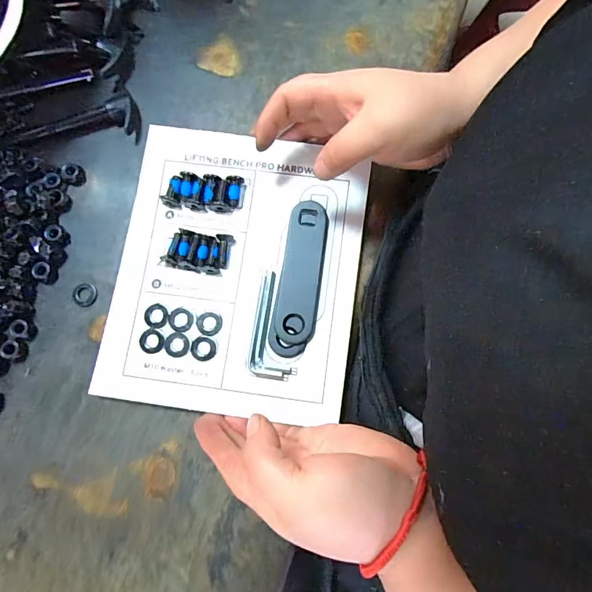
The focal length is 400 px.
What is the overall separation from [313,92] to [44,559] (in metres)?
0.382

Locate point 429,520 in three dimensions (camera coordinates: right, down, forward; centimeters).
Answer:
(6.5, 11.0, 19.4)

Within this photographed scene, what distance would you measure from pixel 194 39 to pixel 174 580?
455mm

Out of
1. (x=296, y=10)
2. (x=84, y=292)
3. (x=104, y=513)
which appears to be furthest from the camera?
(x=296, y=10)

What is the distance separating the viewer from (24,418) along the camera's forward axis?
0.310 m

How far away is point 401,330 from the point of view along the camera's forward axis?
28.4 cm

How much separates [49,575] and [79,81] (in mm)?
402

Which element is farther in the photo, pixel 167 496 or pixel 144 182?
pixel 144 182

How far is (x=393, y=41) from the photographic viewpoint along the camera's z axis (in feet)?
1.216

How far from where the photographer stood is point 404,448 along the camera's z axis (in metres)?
0.232

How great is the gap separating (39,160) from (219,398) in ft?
0.846

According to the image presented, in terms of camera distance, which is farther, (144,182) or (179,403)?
(144,182)

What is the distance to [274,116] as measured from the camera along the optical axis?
0.277 m

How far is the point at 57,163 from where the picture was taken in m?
0.344

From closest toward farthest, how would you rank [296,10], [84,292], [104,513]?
1. [104,513]
2. [84,292]
3. [296,10]

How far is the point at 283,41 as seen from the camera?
0.372m

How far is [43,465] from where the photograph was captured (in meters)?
0.302

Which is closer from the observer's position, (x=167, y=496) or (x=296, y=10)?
(x=167, y=496)

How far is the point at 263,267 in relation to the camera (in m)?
0.314

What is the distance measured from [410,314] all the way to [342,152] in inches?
4.73

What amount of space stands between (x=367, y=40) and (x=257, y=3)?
11.3 centimetres

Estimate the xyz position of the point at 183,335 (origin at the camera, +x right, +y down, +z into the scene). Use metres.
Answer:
(-0.087, 0.031, 0.309)

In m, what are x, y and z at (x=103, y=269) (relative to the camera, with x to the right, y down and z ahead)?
(-0.162, -0.022, 0.334)
